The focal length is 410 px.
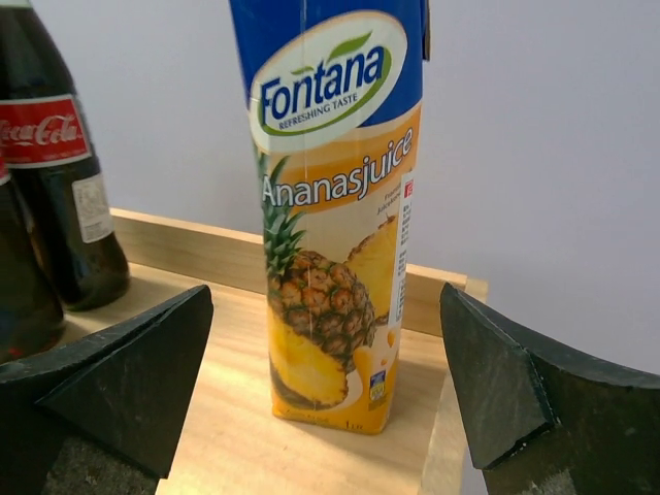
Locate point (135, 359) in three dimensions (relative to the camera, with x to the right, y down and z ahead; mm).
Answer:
(-48, 27, 96)

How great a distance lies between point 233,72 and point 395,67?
1.035 feet

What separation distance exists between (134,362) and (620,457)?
9.6cm

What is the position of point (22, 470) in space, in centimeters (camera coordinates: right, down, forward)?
(-5.2, 3.7, 6.6)

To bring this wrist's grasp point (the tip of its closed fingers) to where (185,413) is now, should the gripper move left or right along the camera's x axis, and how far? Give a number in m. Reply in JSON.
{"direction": "left", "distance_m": 0.042}

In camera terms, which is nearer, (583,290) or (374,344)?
(374,344)

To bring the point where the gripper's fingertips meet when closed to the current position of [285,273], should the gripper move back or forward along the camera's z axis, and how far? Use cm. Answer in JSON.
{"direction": "forward", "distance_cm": 3.7}

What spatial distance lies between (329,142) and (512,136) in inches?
9.61

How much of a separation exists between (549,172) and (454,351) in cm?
26.7

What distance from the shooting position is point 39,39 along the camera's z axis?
10.71 inches

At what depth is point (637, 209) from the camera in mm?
320

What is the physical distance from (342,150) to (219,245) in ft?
0.77

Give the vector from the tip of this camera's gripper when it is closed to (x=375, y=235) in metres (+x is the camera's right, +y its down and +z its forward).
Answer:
(0.021, -0.023, 0.023)

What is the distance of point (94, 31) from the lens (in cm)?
45.0

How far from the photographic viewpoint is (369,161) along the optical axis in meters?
0.16

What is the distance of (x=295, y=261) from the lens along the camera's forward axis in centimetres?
18.1

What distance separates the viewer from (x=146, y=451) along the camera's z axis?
10.1 cm

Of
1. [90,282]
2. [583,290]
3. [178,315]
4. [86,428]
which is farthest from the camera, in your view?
[583,290]

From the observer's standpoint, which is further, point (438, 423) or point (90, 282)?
point (90, 282)

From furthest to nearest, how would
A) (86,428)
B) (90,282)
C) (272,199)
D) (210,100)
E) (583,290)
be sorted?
(210,100) → (583,290) → (90,282) → (272,199) → (86,428)

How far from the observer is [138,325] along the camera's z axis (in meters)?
0.10

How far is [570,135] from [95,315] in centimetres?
41.5

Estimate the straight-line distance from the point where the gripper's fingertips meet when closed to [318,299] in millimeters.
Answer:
40

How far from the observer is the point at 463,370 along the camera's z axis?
0.393 feet

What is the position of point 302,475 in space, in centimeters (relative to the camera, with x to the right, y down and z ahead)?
(-1.9, 12.2, 21.3)

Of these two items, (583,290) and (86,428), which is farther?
(583,290)

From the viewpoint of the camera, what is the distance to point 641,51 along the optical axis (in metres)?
0.28
